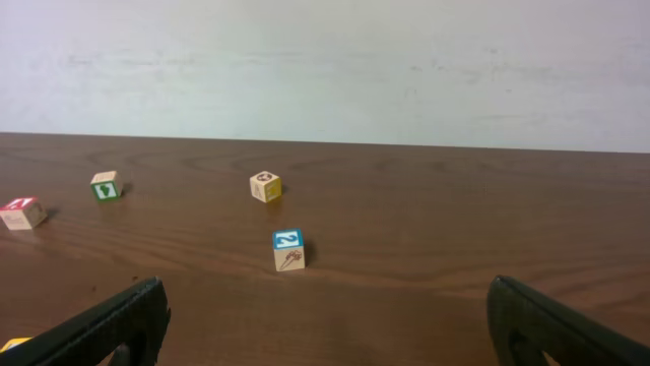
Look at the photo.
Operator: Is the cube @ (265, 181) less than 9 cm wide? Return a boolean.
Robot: True
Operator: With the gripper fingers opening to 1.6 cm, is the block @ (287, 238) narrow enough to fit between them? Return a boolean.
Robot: False
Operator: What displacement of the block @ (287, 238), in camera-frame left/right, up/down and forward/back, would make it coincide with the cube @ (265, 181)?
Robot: Left by 4.1 cm, up by 5.8 cm, forward by 10.6 cm.
